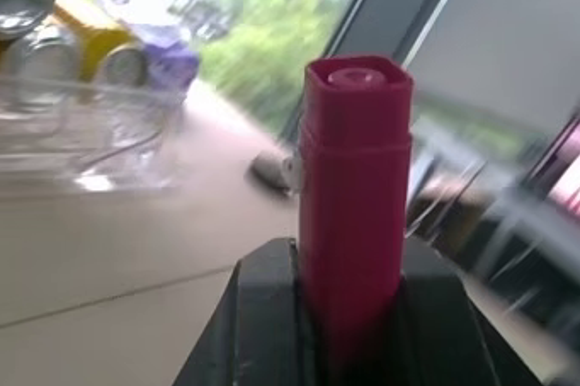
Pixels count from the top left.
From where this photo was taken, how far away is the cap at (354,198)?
7.0 centimeters

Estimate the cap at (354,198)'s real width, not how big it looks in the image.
1.1 centimeters

